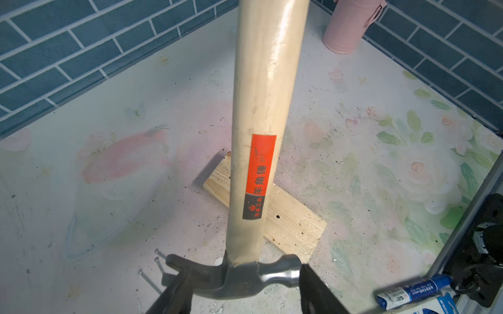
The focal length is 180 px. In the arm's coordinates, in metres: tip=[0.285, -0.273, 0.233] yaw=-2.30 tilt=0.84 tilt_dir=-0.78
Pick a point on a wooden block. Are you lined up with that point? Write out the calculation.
Wooden block: pixel (294, 231)
Spot straight below the gripper: (238, 250)
Gap right in the picture ≈ 0.086 m
Gap up in the picture ≈ 0.026 m
Picture right, in the arm's axes = (cos(yaw), sin(yaw)) = (cos(-2.30), sin(-2.30)) = (-0.666, -0.746)
Picture up, in the arm's axes = (-sin(yaw), cos(yaw)) = (0.746, -0.666)
Move = gap right · picture right + gap up · picture up = 0.086 · (-0.666, -0.746) + 0.026 · (0.746, -0.666) = (-0.038, -0.081) m
New position = tip + move = (0.285, -0.273) + (-0.038, -0.081) = (0.247, -0.354) m
Length of the move = √((-0.038)² + (-0.081)²) = 0.089 m
Lined up (within 0.02 m)? 0.089 ≥ 0.02, so no
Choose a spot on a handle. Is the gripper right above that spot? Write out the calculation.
Handle: pixel (261, 83)
Spot straight below the gripper: (238, 250)
Gap right in the picture ≈ 0.004 m
Gap up in the picture ≈ 0.076 m
Picture right, in the arm's axes = (cos(yaw), sin(yaw)) = (cos(-2.30), sin(-2.30)) = (-0.666, -0.746)
Picture up, in the arm's axes = (-sin(yaw), cos(yaw)) = (0.746, -0.666)
Move = gap right · picture right + gap up · picture up = 0.004 · (-0.666, -0.746) + 0.076 · (0.746, -0.666) = (0.054, -0.054) m
New position = tip + move = (0.285, -0.273) + (0.054, -0.054) = (0.339, -0.327) m
Length of the move = √(0.054² + (-0.054)²) = 0.076 m
Lined up (within 0.02 m)? 0.076 ≥ 0.02, so no
